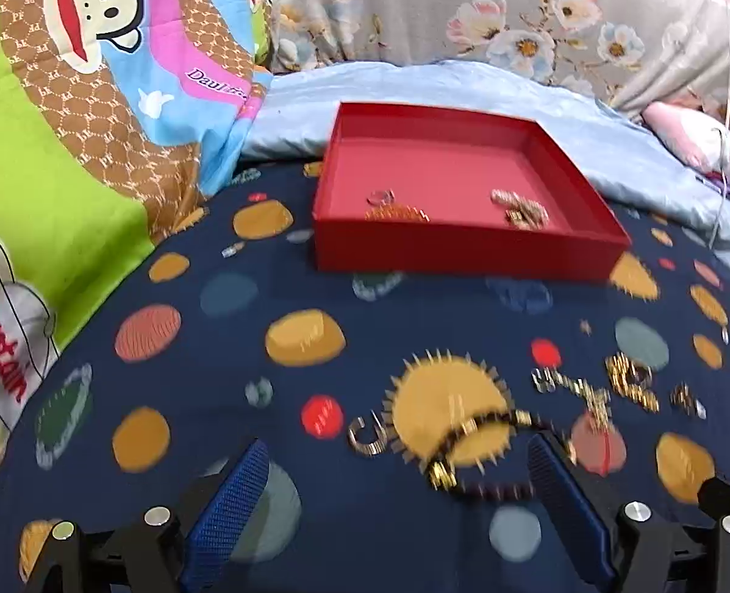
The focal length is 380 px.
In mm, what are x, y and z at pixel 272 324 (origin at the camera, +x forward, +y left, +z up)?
(224, 56, -16)

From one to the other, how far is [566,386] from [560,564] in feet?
0.35

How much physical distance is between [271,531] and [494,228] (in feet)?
0.71

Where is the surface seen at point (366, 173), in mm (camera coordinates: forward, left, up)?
(367, 0, 124)

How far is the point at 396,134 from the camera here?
422mm

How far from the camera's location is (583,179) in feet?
0.99

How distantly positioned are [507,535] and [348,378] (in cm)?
11.1

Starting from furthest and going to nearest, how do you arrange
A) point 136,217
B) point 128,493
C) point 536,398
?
point 136,217, point 536,398, point 128,493

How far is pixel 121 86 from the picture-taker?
33.5 cm

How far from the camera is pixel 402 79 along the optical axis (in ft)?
2.94

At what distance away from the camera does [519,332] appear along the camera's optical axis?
0.731ft

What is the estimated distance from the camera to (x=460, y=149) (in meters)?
0.42

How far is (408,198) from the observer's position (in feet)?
1.11

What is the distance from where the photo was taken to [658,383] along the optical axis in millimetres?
188

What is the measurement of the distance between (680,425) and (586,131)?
78.9cm

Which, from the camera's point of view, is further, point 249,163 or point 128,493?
point 249,163

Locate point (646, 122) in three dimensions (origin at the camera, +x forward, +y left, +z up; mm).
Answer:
(897, -920, 622)

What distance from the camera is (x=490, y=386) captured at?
191 mm

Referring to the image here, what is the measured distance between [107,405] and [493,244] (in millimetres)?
264

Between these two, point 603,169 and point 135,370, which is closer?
point 135,370

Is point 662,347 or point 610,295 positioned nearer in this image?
point 662,347

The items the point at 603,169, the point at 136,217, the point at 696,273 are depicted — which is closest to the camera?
the point at 136,217

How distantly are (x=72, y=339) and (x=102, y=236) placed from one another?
84mm
